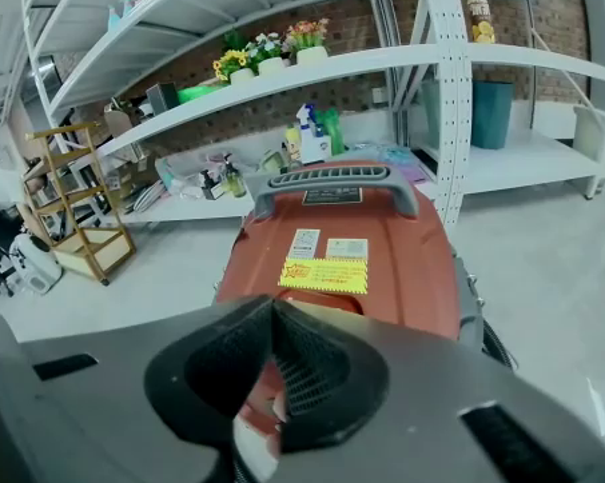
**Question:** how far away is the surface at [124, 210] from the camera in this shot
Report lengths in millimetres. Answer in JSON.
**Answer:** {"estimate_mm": 958}

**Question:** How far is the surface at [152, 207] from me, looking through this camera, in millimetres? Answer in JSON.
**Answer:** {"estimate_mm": 964}

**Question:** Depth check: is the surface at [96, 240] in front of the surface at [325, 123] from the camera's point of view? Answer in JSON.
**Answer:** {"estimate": false}

